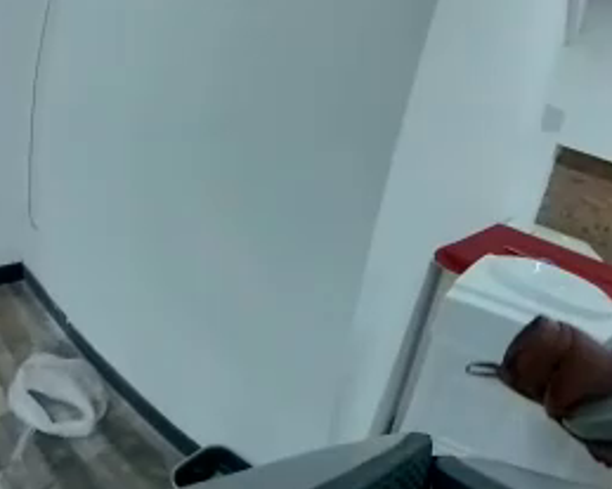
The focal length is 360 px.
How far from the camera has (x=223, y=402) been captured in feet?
2.760

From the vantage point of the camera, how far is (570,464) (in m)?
0.275

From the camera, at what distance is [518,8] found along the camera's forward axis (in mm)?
753

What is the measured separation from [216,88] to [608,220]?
2.763m

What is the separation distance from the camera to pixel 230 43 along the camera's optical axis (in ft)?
2.227

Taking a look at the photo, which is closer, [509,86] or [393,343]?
[393,343]

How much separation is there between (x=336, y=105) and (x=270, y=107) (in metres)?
0.136

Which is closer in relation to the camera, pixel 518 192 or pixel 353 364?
pixel 353 364

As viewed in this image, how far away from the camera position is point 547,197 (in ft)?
7.756

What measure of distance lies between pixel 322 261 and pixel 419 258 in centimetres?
28.6

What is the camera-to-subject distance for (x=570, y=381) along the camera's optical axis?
0.184 metres

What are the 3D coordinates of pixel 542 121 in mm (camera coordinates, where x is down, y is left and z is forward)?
(-936, -1601, 2115)

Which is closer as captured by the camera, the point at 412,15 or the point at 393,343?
the point at 412,15

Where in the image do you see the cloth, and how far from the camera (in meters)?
(551, 372), 0.194 meters

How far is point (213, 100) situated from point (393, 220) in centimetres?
43.0

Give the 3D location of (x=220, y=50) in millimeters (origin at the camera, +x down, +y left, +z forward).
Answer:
(-375, 181, 696)

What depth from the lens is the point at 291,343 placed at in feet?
2.190

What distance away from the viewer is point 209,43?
0.715m
